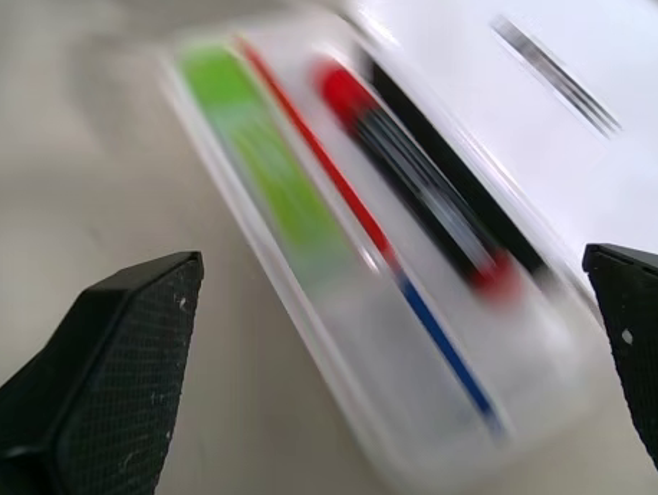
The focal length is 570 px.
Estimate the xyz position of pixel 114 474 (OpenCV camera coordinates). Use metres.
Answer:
(-0.025, 0.026, 0.069)

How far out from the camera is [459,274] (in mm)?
233

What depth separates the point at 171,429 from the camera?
0.090 metres

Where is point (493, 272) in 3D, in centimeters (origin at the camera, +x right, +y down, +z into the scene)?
(6.8, 1.0, 23.4)

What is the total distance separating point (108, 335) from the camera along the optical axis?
0.068m

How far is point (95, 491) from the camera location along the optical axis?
0.212ft

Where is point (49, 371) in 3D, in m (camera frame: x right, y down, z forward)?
(-0.031, 0.014, 0.064)

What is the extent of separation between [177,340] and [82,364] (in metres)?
0.028

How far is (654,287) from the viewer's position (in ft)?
0.259

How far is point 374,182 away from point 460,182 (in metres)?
0.038

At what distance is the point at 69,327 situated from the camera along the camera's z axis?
70 mm

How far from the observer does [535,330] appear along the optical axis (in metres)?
0.225

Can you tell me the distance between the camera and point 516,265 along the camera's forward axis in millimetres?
236

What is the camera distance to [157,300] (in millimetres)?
83
